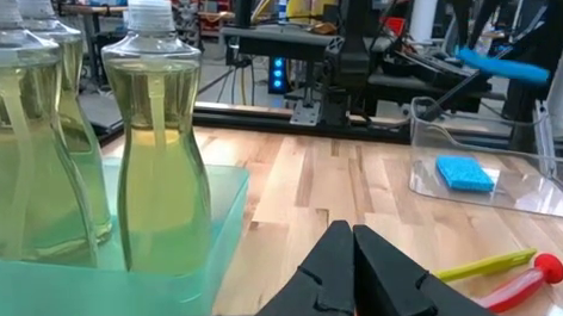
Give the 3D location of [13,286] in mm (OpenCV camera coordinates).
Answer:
(-192, 93, 293)

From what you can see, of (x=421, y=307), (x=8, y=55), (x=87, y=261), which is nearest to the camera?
(x=421, y=307)

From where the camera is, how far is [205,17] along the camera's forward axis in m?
4.158

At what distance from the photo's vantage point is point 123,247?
31.6 centimetres

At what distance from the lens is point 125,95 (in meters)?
0.275

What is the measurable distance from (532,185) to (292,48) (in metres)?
0.701

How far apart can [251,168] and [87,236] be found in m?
0.298

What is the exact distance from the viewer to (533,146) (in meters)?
0.584

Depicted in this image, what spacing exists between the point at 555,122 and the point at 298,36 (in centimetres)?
65.5

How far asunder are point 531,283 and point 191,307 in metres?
0.309

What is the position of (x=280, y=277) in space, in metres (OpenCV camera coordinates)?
(0.000, 0.120, 0.388)

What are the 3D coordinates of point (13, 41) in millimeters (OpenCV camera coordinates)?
(-165, -72, 259)

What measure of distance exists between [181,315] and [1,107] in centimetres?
18.6

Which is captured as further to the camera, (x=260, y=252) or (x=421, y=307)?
(x=260, y=252)

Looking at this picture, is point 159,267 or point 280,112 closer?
point 159,267

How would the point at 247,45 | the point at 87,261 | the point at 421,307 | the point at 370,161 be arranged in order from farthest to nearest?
the point at 247,45 → the point at 370,161 → the point at 87,261 → the point at 421,307

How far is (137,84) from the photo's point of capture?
26.8 centimetres

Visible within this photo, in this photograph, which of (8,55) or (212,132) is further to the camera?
(212,132)

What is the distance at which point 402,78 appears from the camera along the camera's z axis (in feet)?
3.090

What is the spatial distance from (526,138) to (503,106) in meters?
0.143

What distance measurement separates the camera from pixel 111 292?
0.285 meters

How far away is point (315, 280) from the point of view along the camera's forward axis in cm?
7.0

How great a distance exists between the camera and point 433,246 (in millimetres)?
437
